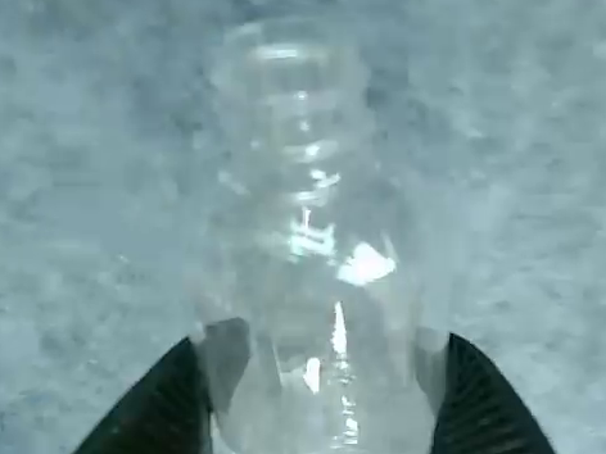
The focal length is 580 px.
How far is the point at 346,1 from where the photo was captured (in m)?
0.120

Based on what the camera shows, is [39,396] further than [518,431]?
Yes

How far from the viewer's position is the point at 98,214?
5.82 inches

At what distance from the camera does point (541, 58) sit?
0.120m

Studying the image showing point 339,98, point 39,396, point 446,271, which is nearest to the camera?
point 339,98

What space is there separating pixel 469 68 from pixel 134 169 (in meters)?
0.081

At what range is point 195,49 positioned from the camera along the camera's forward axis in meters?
0.128

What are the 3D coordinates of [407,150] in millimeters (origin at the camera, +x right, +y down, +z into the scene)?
(24, -18, 131)

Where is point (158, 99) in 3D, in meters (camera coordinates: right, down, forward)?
(-0.033, -0.029, 0.134)

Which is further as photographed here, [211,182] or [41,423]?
[41,423]

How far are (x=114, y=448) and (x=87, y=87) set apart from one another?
83 millimetres

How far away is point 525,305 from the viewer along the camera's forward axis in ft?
0.475

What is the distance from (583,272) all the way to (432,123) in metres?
0.054

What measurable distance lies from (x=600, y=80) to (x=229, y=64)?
0.261ft

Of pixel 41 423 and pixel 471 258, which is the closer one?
pixel 471 258

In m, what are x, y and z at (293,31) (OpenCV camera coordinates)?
(-0.002, -0.041, 0.123)

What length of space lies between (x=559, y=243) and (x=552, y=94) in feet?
0.119

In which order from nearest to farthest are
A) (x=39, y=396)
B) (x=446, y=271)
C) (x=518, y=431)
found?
(x=518, y=431) → (x=446, y=271) → (x=39, y=396)

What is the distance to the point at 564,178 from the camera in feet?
0.426

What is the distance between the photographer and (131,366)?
167 mm

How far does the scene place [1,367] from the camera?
172 millimetres

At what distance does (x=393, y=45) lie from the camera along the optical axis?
0.402 ft

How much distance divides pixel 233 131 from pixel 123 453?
73mm
